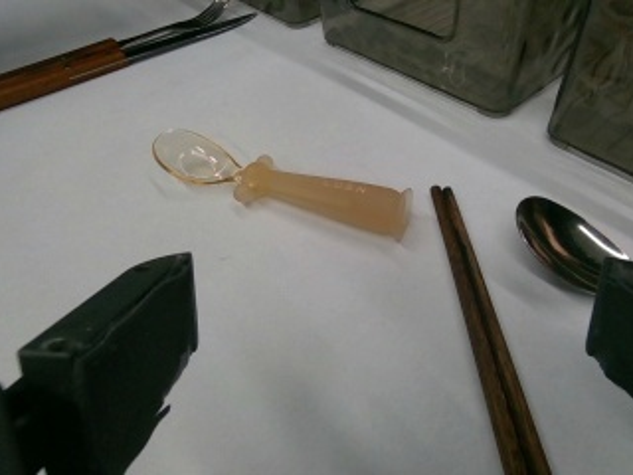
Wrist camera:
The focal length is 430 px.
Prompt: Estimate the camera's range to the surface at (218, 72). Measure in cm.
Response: ~29.3 centimeters

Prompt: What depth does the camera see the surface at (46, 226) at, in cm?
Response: ~21.2 centimeters

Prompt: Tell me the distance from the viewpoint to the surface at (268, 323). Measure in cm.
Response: ~15.7 centimeters

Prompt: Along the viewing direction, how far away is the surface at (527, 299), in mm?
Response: ~146 millimeters

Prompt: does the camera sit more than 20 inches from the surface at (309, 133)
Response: no

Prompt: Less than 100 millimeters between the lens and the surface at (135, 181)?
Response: no

